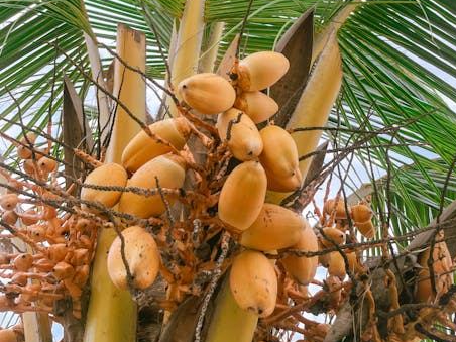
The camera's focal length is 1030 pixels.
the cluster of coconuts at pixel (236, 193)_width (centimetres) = 74
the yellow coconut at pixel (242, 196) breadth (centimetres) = 13
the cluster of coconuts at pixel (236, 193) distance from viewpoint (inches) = 116
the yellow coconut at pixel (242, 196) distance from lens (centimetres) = 294
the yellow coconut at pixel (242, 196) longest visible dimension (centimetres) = 20
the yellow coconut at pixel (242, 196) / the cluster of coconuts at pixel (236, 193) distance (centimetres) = 2
